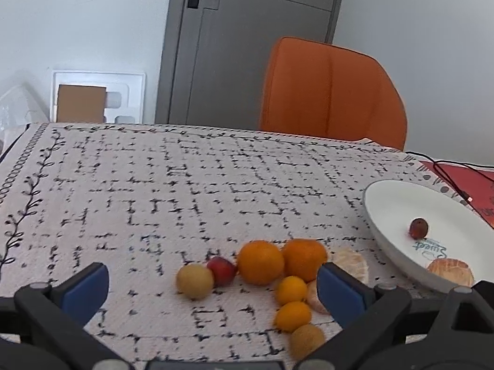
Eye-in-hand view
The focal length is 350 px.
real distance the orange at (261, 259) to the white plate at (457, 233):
29.9 cm
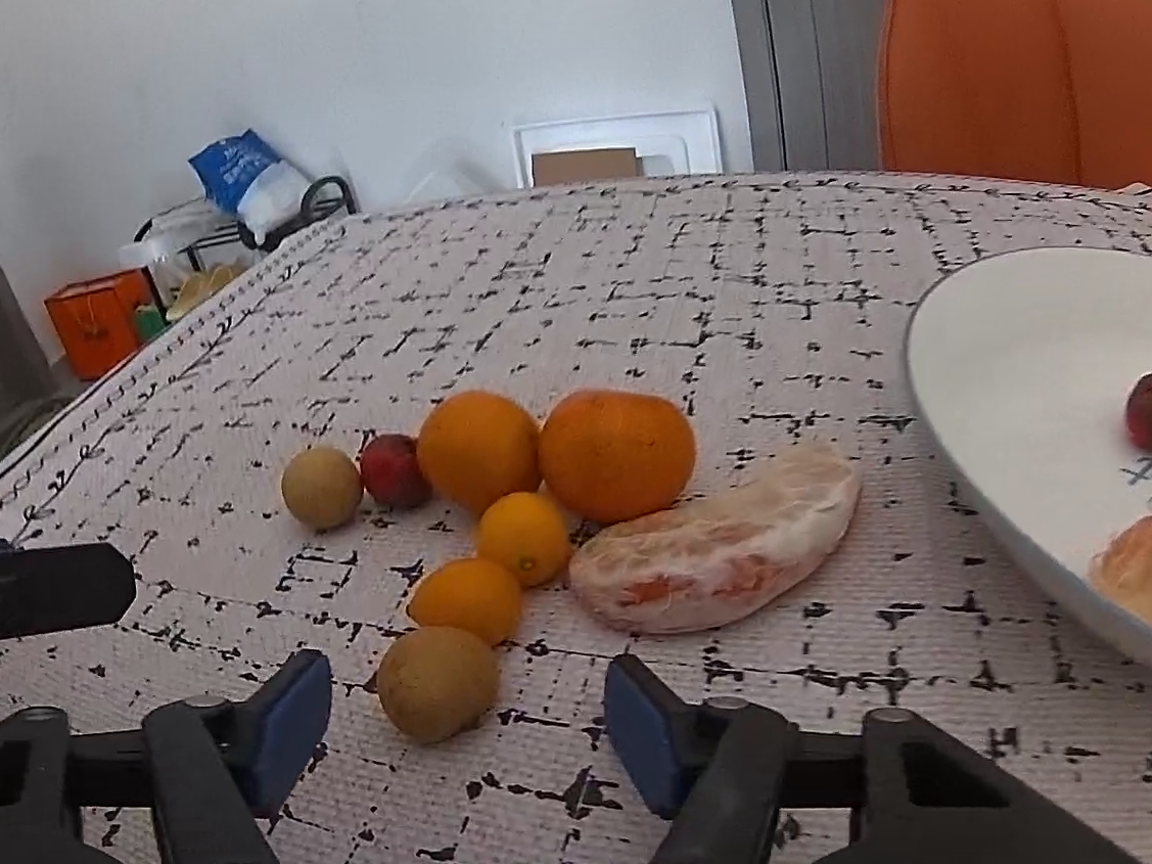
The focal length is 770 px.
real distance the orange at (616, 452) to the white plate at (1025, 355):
15.0 cm
